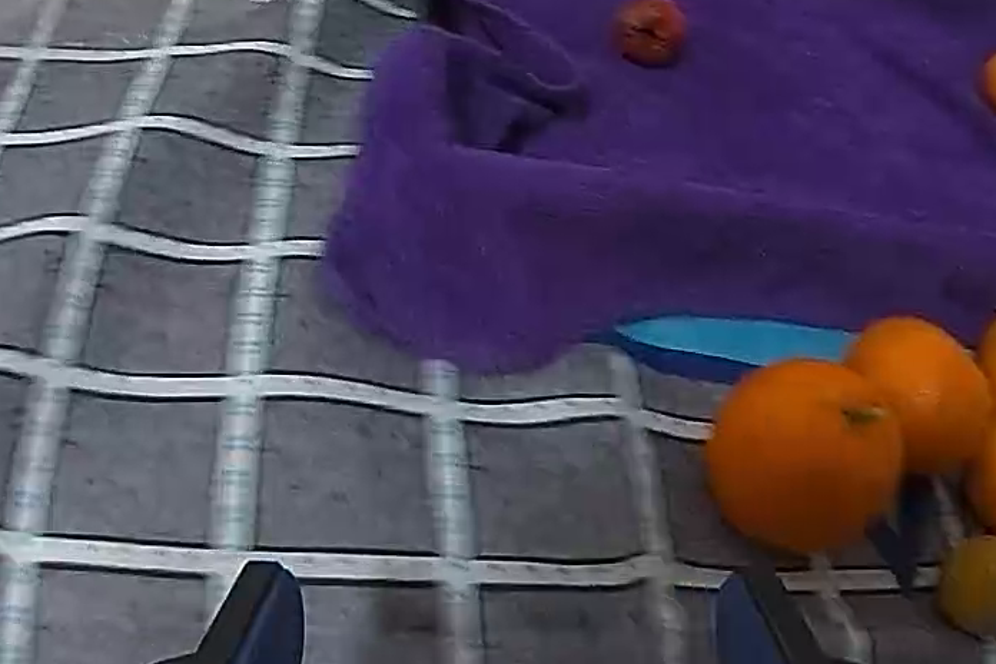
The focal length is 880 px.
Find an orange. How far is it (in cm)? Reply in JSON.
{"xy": [806, 451], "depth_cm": 16.5}
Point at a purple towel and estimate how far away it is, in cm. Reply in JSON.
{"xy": [822, 166], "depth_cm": 26.6}
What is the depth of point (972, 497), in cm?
19.3
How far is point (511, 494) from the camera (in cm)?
17.7
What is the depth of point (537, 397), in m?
0.194
